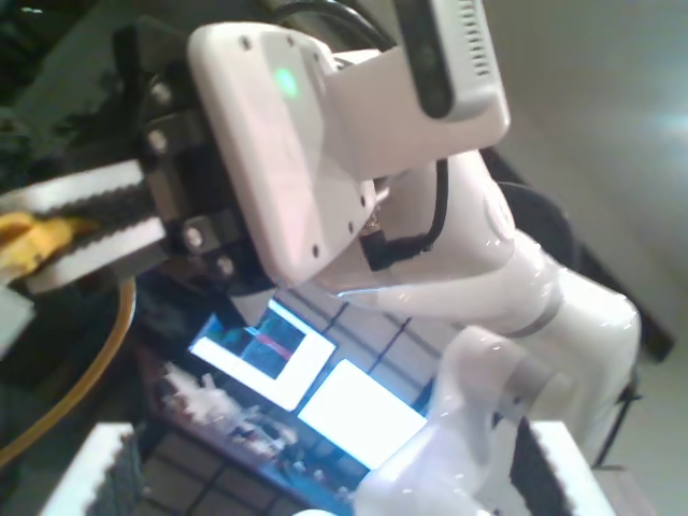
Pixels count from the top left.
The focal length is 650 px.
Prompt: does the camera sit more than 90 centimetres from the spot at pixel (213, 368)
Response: yes

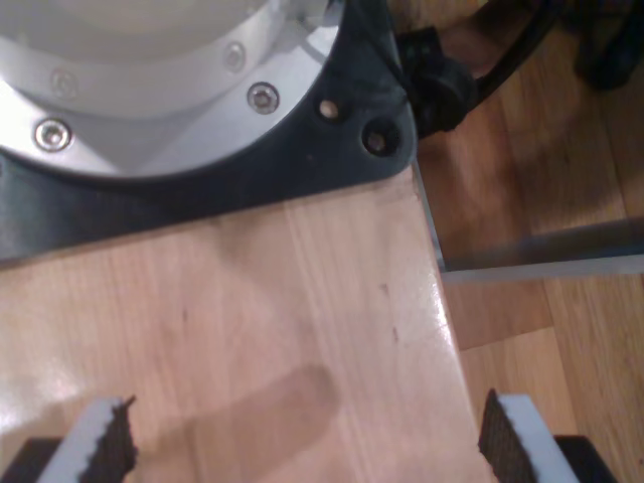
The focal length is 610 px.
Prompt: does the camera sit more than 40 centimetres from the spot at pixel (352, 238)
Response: no

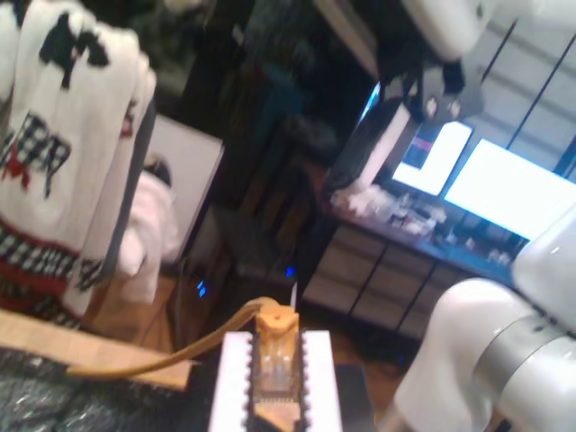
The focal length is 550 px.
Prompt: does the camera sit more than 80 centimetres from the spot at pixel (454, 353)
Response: no

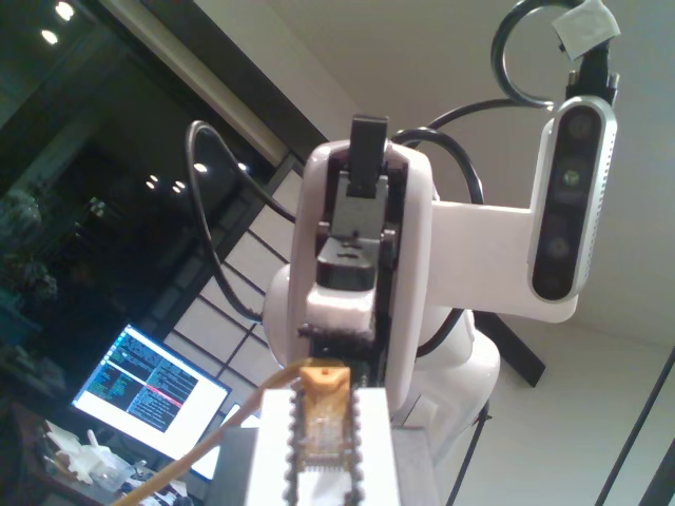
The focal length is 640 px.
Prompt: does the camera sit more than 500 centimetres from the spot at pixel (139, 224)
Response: no

